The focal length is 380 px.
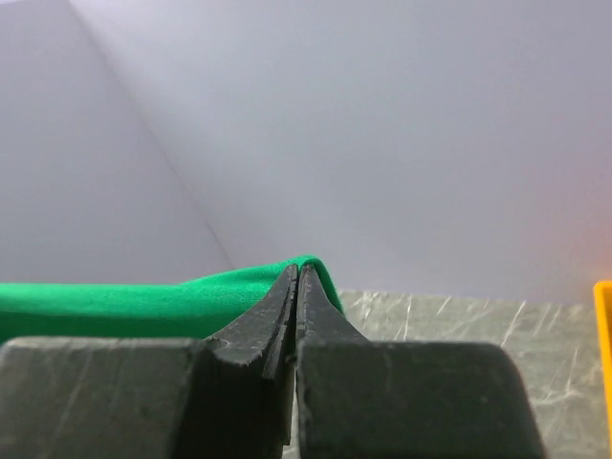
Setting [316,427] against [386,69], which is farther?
[386,69]

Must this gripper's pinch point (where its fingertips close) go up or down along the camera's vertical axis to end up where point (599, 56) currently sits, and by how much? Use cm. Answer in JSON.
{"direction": "up", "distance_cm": 24.6}

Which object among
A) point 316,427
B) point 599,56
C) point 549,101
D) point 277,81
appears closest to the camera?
point 316,427

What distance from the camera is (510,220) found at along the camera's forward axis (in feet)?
2.256

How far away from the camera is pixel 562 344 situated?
0.667 metres

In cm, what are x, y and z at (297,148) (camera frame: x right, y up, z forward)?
(-3.4, 17.0, 80.8)

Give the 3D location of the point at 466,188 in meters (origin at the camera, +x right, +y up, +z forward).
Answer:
(0.280, 0.072, 0.689)

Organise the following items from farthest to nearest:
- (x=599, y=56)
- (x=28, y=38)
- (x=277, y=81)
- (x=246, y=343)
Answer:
(x=28, y=38)
(x=277, y=81)
(x=599, y=56)
(x=246, y=343)

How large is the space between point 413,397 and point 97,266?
38.61 inches

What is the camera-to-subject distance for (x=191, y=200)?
3.590 ft

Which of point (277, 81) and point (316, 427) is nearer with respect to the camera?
point (316, 427)

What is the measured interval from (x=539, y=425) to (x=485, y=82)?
0.537 metres

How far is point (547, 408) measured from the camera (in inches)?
23.35

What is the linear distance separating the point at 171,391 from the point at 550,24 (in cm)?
63.5

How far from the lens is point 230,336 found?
8.0 cm

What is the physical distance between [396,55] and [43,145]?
2.426 feet

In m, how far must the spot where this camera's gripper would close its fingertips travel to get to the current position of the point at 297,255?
0.878

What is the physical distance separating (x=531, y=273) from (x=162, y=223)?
88.9cm

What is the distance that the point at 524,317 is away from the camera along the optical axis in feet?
2.426

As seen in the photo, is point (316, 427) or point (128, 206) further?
point (128, 206)

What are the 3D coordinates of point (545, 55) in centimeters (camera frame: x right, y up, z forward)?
(32.3, 24.0, 51.7)

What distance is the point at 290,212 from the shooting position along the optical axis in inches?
36.84

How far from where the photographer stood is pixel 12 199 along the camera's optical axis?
0.739 metres

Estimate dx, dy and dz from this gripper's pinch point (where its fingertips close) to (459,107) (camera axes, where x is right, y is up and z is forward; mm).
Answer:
(243, 215, 460)

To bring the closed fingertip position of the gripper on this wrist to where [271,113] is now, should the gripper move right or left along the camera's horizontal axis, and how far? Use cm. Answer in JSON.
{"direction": "left", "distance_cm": 8.4}

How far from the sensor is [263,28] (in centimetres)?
67.8

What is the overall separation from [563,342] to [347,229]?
0.474 meters
